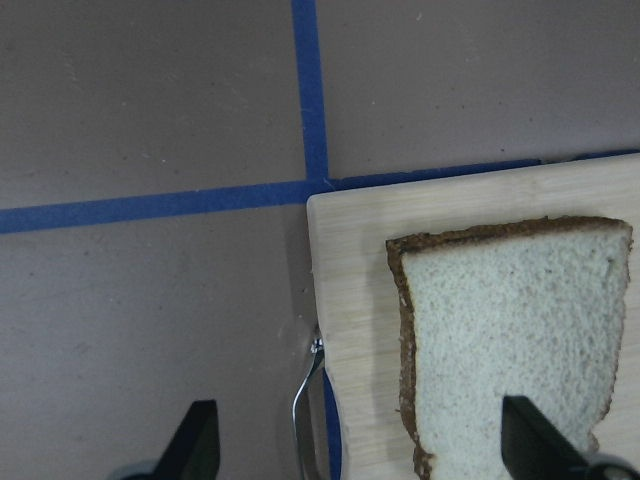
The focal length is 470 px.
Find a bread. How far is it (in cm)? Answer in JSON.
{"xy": [512, 307], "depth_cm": 20.3}
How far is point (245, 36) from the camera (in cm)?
18.7
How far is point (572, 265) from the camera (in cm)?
20.4
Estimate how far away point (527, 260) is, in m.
0.20
